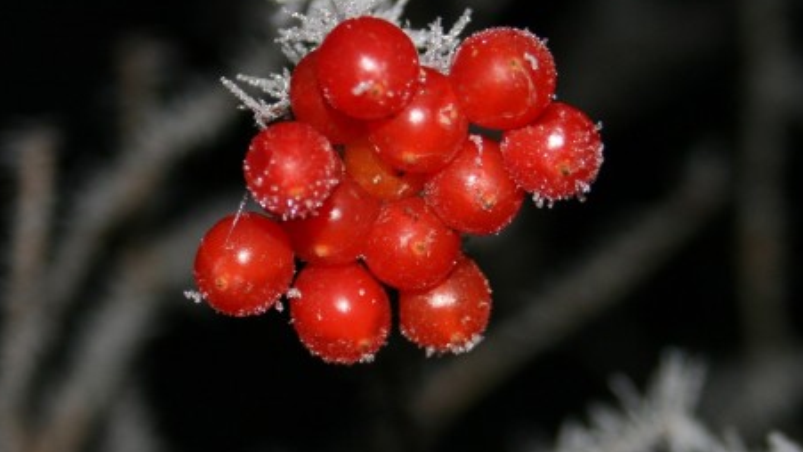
Prompt: Not the length, the width: how wide is the cluster of red berries at (394, 187)? Round it.
Response: 3 centimetres

